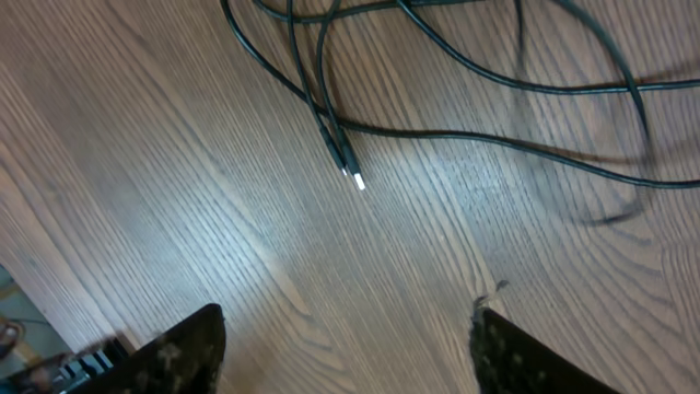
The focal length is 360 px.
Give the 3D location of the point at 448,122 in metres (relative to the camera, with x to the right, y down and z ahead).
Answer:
(0.074, -0.058, 0.269)

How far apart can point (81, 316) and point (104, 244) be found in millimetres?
93

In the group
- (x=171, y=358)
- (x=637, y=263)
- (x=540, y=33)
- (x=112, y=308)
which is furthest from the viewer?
(x=112, y=308)

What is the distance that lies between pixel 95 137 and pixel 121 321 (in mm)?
186

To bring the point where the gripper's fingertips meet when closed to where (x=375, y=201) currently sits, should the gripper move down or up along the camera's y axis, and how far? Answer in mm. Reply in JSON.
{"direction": "up", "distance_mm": 31}

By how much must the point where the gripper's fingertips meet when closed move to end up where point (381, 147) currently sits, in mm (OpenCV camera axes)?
(25, -74, 185)

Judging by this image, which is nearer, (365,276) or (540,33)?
(540,33)

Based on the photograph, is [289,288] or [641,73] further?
[289,288]

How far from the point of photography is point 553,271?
0.966 ft

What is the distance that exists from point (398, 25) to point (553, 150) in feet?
0.488

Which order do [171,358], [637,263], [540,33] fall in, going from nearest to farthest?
[171,358] → [540,33] → [637,263]

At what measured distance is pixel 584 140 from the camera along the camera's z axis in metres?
0.263

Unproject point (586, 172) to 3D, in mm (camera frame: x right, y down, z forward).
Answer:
(180, -20, 269)

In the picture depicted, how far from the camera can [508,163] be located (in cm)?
27.3

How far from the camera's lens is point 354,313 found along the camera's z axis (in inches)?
12.83

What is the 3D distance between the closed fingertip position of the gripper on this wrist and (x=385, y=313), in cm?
24.0

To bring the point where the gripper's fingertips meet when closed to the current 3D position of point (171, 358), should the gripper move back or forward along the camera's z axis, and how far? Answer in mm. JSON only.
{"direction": "back", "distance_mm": 26}

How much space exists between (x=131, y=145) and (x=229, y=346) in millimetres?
210

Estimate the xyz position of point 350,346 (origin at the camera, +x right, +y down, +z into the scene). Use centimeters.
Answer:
(0.0, 14.1, 33.7)

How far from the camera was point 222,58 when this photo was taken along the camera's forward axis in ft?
0.898

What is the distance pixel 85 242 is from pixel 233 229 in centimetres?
15.1

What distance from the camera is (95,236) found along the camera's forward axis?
332 millimetres

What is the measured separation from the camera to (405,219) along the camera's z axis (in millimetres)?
295

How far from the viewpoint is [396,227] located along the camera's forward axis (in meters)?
0.298

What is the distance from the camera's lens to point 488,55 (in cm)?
25.3

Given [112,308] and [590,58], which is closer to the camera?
[590,58]

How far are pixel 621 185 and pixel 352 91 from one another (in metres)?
0.218
